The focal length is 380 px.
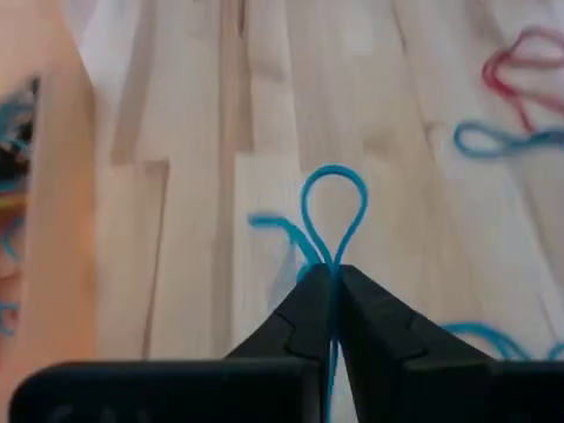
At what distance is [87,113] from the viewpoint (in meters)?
0.27

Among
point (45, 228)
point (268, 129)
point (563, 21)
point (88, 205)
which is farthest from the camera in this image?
point (563, 21)

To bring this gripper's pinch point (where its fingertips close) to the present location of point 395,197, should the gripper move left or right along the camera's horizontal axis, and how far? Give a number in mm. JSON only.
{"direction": "right", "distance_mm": 56}

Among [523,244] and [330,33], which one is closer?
[523,244]

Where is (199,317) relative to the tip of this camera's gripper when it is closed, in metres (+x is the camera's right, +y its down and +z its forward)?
(-0.059, 0.037, 0.097)

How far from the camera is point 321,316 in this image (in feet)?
0.24

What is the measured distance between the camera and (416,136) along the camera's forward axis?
25.7cm

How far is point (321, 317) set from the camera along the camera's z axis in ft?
0.24

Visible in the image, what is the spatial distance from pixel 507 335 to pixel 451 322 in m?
0.03

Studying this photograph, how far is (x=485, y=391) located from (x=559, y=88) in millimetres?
319

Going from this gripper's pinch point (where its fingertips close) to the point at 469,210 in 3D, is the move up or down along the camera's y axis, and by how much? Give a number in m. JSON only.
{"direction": "up", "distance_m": 0.020}

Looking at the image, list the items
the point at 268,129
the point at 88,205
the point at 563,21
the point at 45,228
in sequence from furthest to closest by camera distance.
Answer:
the point at 563,21, the point at 268,129, the point at 88,205, the point at 45,228

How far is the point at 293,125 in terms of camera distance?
270 mm

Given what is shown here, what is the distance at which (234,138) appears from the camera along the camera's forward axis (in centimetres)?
26.8

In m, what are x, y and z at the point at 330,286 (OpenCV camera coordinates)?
(0.012, 0.018, 0.090)

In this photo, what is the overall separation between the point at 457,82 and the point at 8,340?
1.085 feet

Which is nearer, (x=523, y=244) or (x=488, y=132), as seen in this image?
(x=523, y=244)

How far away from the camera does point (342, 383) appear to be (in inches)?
7.25

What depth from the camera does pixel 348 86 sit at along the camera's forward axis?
286 mm

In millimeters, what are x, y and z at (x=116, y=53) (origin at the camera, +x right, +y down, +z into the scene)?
(-137, -131, 322)

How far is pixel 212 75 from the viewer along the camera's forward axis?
0.30 metres

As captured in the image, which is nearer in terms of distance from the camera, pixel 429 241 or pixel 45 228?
pixel 45 228

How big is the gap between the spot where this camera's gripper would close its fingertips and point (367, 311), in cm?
3.4

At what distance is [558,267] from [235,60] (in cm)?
26.6

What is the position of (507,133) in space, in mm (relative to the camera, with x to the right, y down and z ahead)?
(155, -54, 253)

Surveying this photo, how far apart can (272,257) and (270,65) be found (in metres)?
0.17
